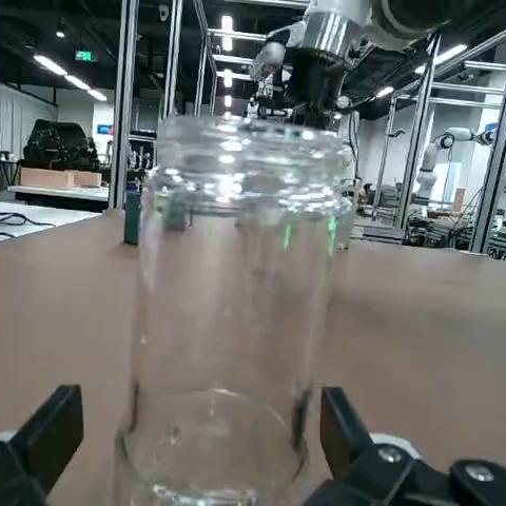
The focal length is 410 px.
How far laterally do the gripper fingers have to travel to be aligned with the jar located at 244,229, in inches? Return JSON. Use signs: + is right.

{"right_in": 0.5}

